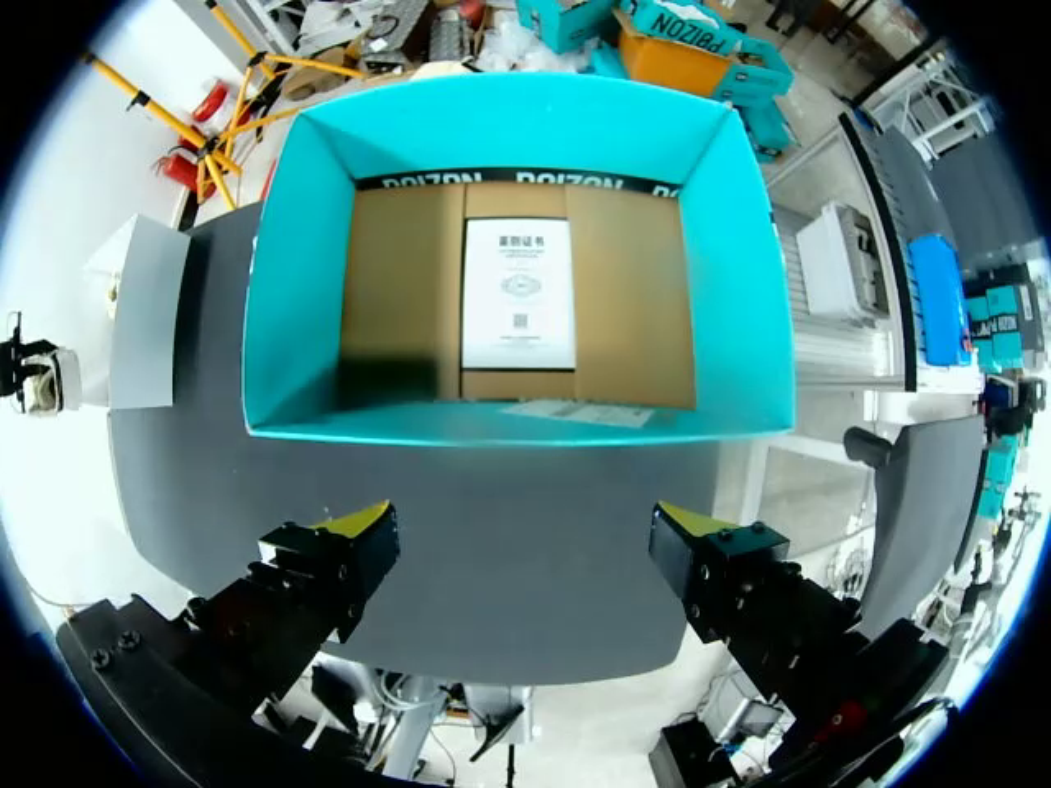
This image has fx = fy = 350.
Prompt: If a horizontal line swept down the image from its top edge, which would it touch first, the white paper card near (519,327) or the teal cardboard shoebox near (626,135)?
Response: the teal cardboard shoebox

Prompt: Which of the teal cardboard shoebox or the white paper card near (519,327) would a wiper moving downward from the image's top border reach sooner?
Response: the teal cardboard shoebox

